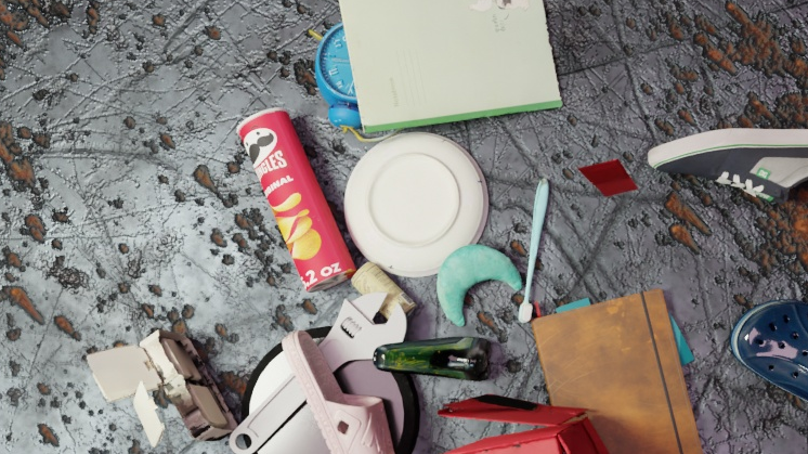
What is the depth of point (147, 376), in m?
1.143
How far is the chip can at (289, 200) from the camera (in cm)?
122.8
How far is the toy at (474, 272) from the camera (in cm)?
122.0
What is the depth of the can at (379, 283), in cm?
122.8
